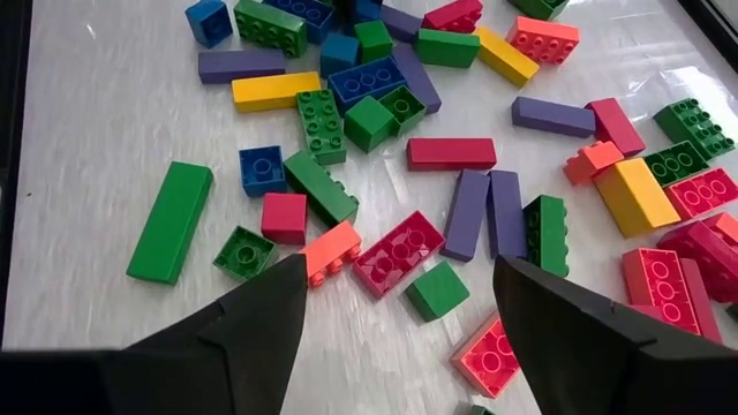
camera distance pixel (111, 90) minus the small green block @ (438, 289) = 2.7 in.
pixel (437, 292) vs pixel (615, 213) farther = Pixel (615, 213).
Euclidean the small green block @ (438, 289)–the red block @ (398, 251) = 1.6 in.
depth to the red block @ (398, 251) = 10.9 in.
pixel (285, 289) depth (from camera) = 3.2 in.
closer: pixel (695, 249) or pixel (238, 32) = Pixel (695, 249).
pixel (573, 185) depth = 13.4 in.
